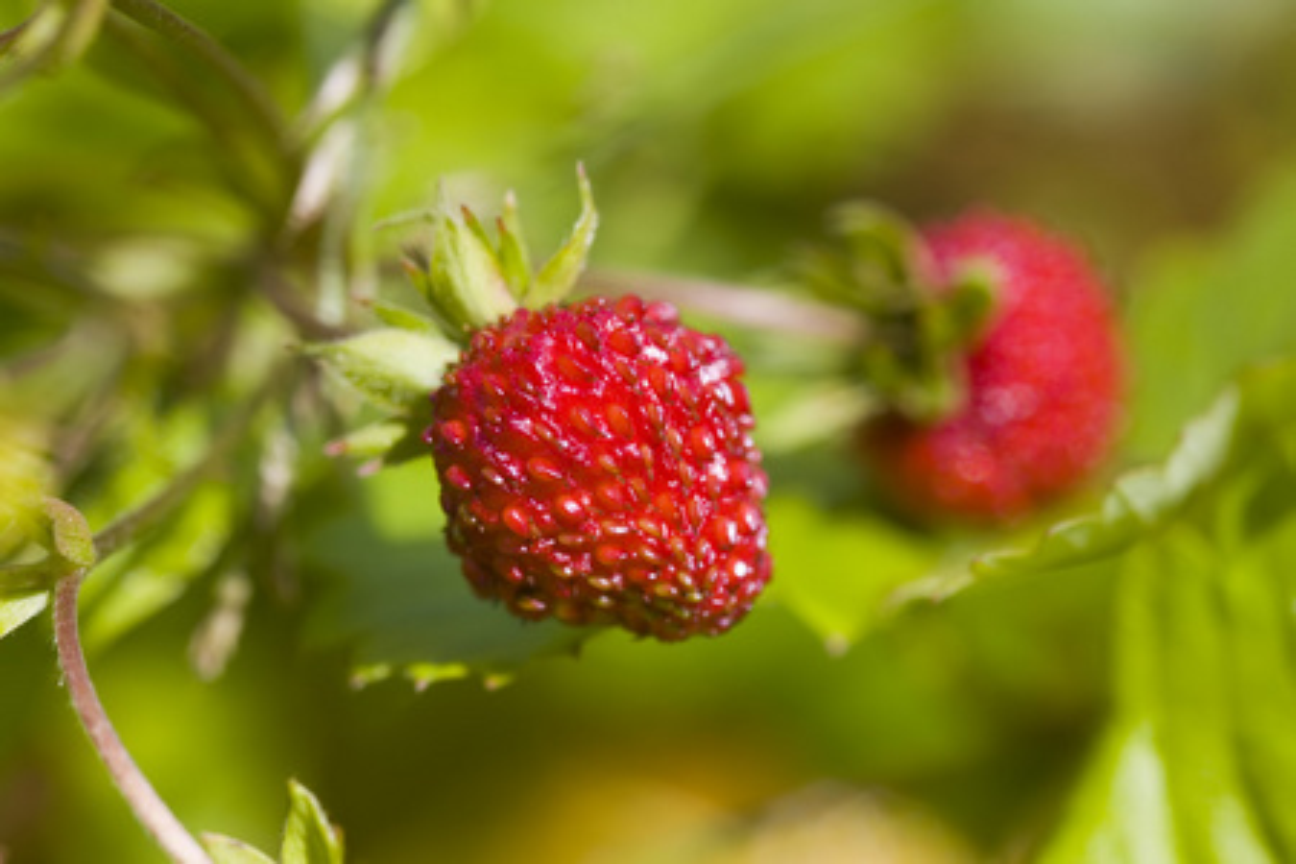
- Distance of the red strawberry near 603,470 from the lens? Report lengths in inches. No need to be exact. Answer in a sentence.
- From the viewpoint of this photo, the red strawberry near 603,470 is 4 in away.
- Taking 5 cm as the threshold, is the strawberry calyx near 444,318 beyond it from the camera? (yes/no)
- yes
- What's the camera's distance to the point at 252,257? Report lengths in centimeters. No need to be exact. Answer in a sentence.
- The z-distance from the camera to the point at 252,257 is 12 cm.
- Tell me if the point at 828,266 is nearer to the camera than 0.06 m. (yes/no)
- no
